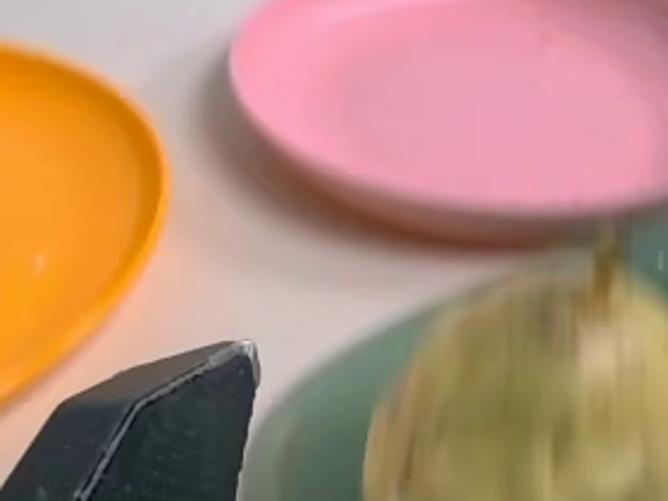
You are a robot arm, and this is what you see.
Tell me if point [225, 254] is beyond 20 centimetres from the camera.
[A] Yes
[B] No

A

